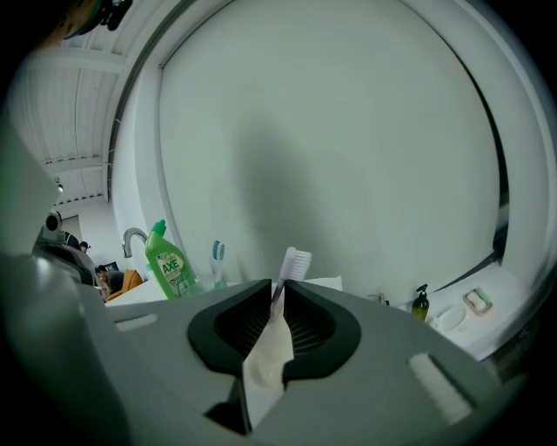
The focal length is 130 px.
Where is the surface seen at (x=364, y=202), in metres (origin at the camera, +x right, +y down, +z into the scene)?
(0.224, -0.045, 0.309)

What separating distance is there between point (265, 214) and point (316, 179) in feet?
0.62

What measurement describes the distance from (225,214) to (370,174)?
0.48 m

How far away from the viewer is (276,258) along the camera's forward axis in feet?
1.44

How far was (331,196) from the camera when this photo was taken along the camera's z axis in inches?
13.20

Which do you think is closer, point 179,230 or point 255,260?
point 255,260

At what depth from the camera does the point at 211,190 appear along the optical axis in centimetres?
48.0

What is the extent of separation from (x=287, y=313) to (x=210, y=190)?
515 millimetres

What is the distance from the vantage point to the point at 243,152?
0.40 m

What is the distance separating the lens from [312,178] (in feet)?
1.12

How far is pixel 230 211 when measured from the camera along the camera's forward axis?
46.5cm

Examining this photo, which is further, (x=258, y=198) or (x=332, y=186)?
(x=258, y=198)

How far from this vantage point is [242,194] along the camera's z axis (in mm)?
431

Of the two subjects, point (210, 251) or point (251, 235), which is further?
point (210, 251)

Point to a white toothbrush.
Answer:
[293,264]

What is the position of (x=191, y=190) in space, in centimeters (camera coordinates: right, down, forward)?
(-39.1, -13.3, 52.4)

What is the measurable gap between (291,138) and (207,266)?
648 mm

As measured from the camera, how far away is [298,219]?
38.2 cm
